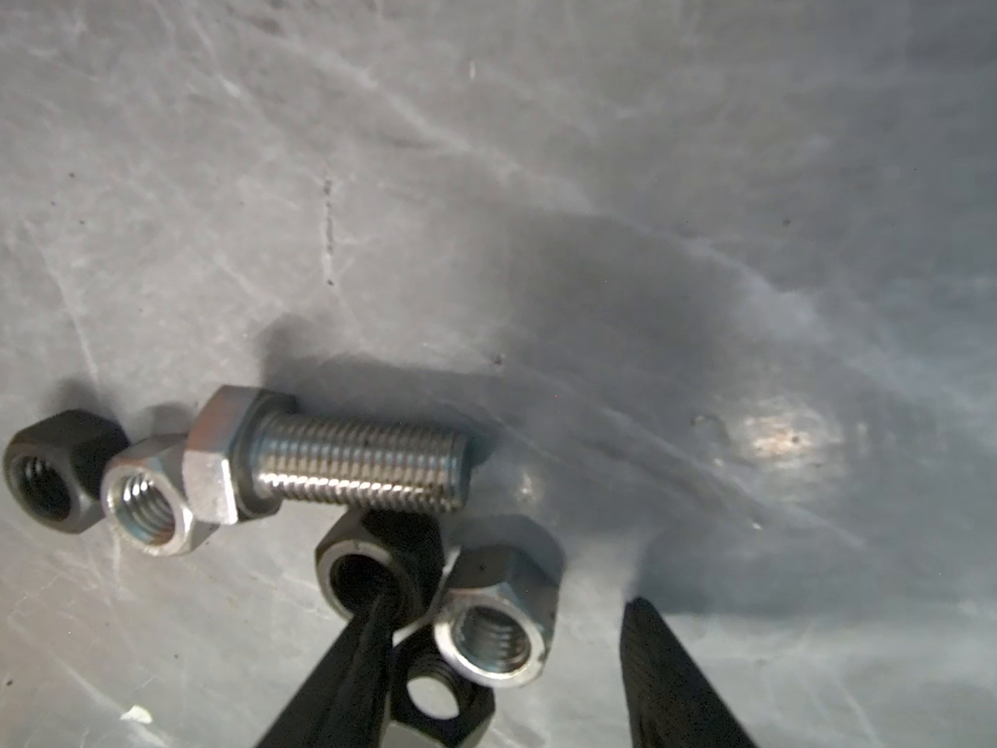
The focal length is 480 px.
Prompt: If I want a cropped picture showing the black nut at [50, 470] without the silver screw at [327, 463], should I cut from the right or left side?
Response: right

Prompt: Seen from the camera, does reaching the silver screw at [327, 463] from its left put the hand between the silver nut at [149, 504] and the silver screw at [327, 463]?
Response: yes

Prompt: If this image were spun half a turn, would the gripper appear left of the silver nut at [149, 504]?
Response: yes

